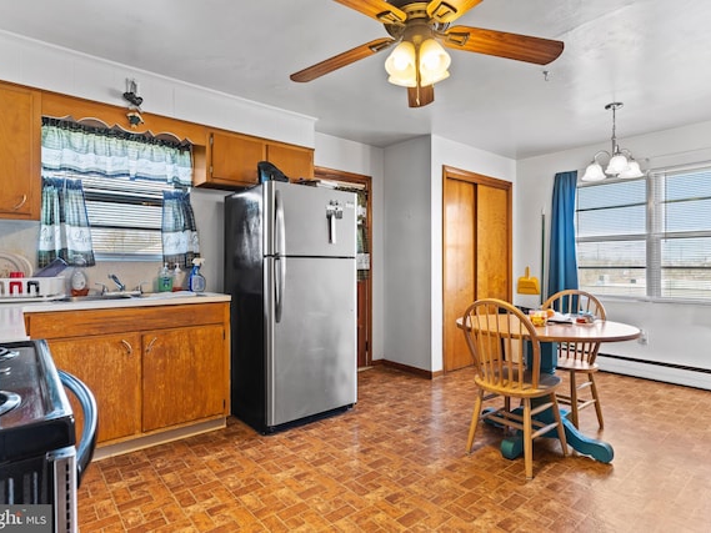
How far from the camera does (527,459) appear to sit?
2.29 metres

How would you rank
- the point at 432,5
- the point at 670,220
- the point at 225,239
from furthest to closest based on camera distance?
the point at 670,220, the point at 225,239, the point at 432,5

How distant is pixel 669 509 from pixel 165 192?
144 inches

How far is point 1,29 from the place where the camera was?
7.90 feet

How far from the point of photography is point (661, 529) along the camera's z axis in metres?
1.82

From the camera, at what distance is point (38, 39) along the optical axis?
2.51 metres

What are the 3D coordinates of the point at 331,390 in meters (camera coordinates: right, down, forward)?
(-0.18, 0.95, 3.22)

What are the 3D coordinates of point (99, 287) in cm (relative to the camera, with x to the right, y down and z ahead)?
(-177, 15, 296)

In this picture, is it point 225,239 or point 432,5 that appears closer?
point 432,5

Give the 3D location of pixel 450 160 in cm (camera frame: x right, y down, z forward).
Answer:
(103, -115, 455)

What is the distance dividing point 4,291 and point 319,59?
7.73 feet

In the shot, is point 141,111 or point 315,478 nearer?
point 315,478

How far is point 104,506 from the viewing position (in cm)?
205

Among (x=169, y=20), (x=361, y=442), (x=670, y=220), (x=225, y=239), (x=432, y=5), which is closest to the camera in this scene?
(x=432, y=5)

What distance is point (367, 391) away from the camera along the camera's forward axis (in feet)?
12.8

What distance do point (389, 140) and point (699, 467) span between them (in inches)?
145

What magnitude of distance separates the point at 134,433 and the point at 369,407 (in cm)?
170

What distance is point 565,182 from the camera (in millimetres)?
4882

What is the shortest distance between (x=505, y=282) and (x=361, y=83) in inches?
131

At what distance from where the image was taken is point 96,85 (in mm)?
2756

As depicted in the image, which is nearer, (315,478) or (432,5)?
(432,5)

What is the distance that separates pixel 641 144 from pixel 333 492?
14.8 ft

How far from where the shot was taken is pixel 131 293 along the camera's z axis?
2976mm
